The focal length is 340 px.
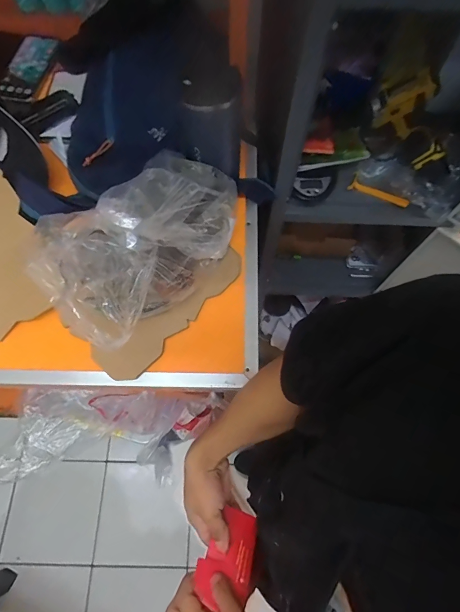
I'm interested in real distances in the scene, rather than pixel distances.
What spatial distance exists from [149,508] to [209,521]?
912 millimetres

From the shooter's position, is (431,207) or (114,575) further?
(114,575)

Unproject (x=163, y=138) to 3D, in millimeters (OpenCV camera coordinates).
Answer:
(-105, -267, 551)

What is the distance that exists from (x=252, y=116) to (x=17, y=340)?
494 millimetres

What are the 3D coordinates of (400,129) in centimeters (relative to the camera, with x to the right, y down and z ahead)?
(31.5, -32.8, 63.4)

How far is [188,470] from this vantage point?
0.410 meters

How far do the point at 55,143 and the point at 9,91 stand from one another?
183 millimetres

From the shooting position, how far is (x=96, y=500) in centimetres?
115.4

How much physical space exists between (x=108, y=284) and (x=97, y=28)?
519 mm

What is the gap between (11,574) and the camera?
1.061 metres

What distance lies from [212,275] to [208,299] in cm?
3.8

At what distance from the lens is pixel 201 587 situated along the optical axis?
14.91 inches

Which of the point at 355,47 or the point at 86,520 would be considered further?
the point at 86,520

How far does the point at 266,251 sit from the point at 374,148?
0.364 m

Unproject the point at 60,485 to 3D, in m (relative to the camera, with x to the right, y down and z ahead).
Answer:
(-0.572, 0.604, 1.153)

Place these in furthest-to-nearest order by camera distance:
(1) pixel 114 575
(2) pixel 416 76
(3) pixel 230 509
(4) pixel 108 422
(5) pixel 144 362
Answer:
(1) pixel 114 575
(4) pixel 108 422
(2) pixel 416 76
(5) pixel 144 362
(3) pixel 230 509

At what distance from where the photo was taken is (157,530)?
3.705 feet

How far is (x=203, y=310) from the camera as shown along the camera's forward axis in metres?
0.483

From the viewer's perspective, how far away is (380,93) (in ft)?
1.921

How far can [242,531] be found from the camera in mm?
417

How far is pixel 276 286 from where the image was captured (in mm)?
974

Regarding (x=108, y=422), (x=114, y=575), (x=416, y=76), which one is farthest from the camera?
(x=114, y=575)

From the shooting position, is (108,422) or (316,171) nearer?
(316,171)
